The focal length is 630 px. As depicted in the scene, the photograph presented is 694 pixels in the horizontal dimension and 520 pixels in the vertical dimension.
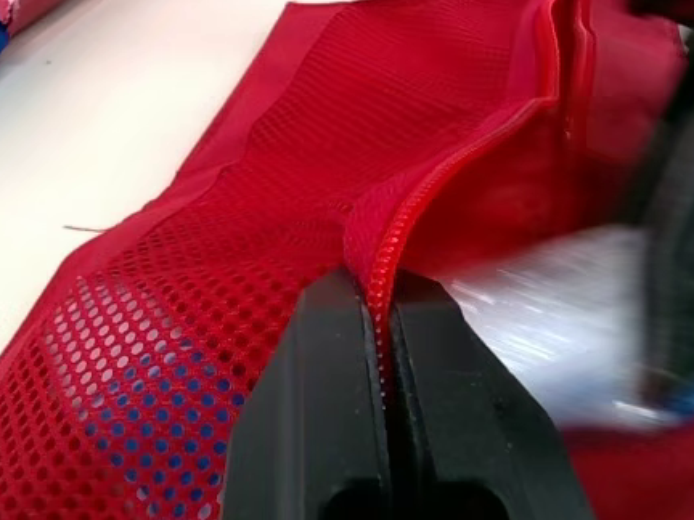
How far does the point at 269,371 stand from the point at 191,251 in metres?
0.080

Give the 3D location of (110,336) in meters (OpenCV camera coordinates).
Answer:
(-0.046, 0.015, 0.120)

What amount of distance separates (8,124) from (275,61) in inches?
5.40

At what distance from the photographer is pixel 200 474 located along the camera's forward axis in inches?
3.88

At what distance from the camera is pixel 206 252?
0.465ft

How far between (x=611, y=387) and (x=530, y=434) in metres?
0.044

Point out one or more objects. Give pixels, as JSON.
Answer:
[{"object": "zipper lip", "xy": [457, 169]}]

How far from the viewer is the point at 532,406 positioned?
0.218 ft

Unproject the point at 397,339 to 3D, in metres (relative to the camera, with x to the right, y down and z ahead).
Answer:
(0.006, 0.009, 0.072)

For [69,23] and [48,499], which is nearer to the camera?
[48,499]

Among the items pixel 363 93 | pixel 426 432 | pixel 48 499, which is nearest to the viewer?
pixel 426 432

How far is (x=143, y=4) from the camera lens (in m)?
0.383

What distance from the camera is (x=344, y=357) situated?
0.069 metres

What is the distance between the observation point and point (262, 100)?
0.770 ft

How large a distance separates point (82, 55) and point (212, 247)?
0.250 m

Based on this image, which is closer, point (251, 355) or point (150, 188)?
point (251, 355)

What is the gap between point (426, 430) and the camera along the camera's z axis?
62 millimetres

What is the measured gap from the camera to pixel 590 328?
99 mm
